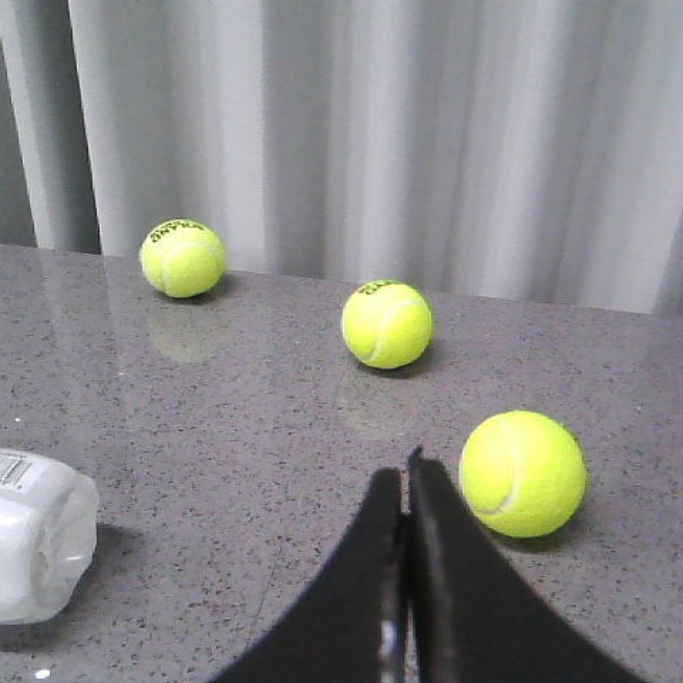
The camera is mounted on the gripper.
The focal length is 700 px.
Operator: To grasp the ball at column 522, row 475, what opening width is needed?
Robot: about 67 millimeters
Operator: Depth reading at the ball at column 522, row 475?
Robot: about 354 millimeters
